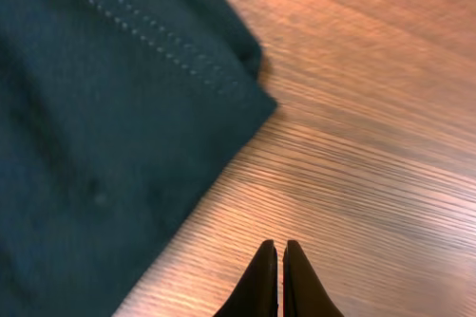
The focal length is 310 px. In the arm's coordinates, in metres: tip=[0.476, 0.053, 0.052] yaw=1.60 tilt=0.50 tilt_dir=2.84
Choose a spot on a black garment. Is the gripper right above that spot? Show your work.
Black garment: pixel (125, 104)
Where the gripper would land: (260, 215)
Error right in the picture ≈ -0.064 m
Error up in the picture ≈ 0.054 m
Picture right, in the arm's axes = (cos(yaw), sin(yaw)) = (cos(1.60), sin(1.60)) = (-0.029, 1.000)
Picture up, in the arm's axes = (-sin(yaw), cos(yaw)) = (-1.000, -0.029)
Move = error right × picture right + error up × picture up = -0.064 × (-0.029, 1.000) + 0.054 × (-1.000, -0.029) = (-0.052, -0.066) m
New position = tip + move = (0.476, 0.053) + (-0.052, -0.066) = (0.424, -0.013) m
Length of the move = √((-0.052)² + (-0.066)²) = 0.084 m
Lined up (within 0.02 m)? 0.084 ≥ 0.02, so no
